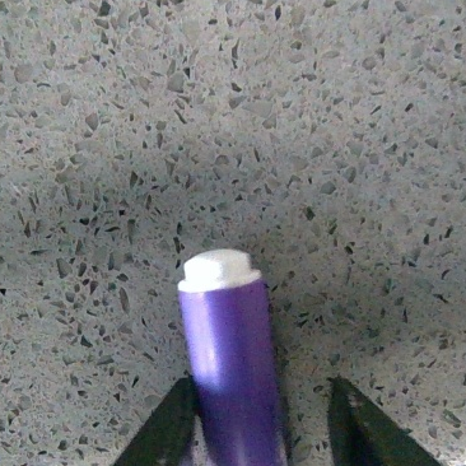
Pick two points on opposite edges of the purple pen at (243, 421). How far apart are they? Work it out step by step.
True size: about 1.4 cm
Opposite edges: (203, 426), (278, 417)
Apparent size = sqrt((278 - 203)^2 + (426 - 417)^2) = 76 px
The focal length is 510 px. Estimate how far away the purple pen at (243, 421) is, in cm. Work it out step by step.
Distance from the camera = focal length * true size / apparent size = 510 * 1.4 / 76 = 9.4 cm
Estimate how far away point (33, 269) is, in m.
0.10
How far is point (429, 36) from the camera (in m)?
0.09
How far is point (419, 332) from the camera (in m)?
0.10
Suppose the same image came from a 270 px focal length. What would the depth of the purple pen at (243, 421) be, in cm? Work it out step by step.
Distance from the camera = focal length * true size / apparent size = 270 * 1.4 / 76 = 5.0 cm
